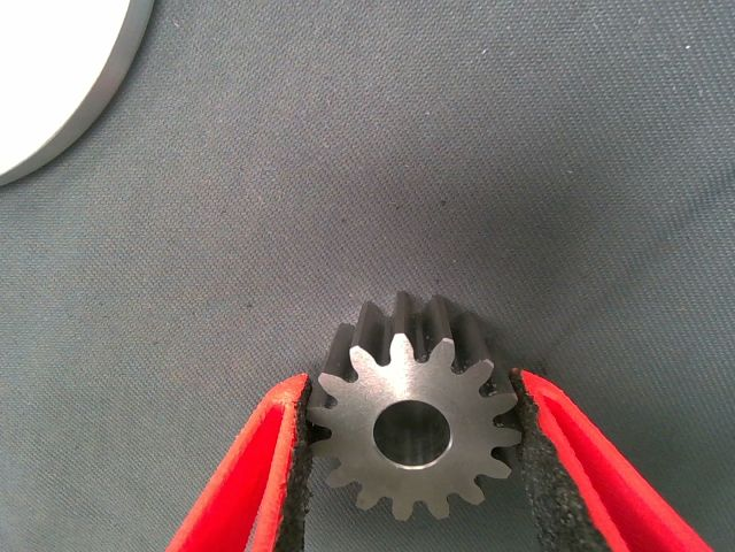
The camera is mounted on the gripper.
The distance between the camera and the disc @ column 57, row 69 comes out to 0.09 m.
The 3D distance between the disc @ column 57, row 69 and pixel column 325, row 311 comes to 0.07 m.
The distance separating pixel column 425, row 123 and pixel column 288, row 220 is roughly 0.04 m.
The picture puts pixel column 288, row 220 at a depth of 0.10 m.
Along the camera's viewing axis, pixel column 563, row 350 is 0.10 m out.
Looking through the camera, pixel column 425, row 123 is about 0.09 m away.
